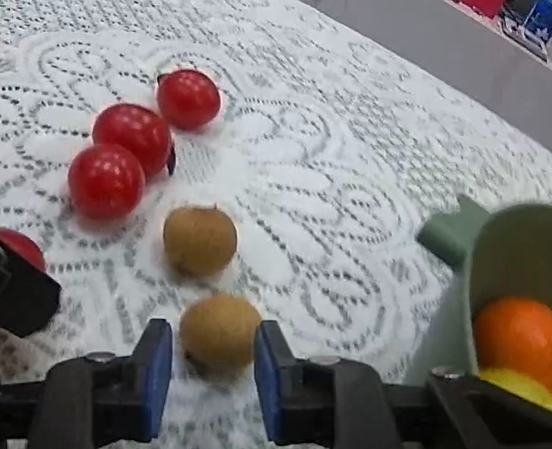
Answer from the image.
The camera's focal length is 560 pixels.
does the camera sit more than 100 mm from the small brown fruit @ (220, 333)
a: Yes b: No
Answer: a: Yes
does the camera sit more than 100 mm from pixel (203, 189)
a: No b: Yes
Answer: b: Yes
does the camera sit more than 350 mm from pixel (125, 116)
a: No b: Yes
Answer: a: No
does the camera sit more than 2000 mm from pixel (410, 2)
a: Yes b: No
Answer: b: No
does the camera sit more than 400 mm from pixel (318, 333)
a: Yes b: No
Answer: b: No
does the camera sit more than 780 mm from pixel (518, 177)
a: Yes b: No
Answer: b: No
